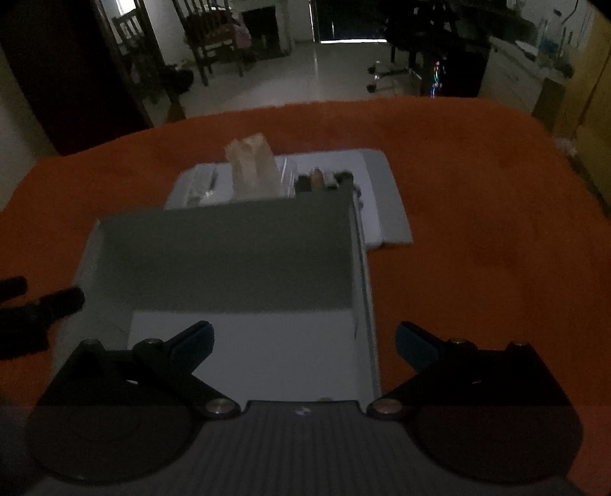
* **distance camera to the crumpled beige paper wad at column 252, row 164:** 17 in
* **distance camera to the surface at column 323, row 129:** 23 in
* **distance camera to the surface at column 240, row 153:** 17 in
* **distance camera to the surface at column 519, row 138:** 20 in
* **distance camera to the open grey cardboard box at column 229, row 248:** 15 in
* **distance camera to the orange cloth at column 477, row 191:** 17 in
